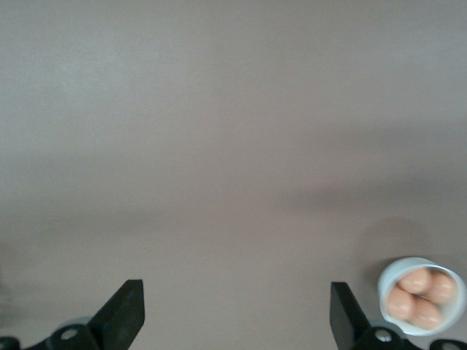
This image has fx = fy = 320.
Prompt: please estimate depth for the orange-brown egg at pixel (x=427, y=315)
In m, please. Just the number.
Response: 0.455

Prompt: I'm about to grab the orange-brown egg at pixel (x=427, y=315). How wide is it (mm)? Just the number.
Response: 41

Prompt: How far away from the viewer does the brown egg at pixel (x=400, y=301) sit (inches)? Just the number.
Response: 17.9

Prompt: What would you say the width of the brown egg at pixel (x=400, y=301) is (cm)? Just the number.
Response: 4.2

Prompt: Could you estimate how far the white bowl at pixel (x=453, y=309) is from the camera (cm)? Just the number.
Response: 46.6

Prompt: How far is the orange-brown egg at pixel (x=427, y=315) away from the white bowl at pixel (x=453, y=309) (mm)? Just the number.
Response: 46

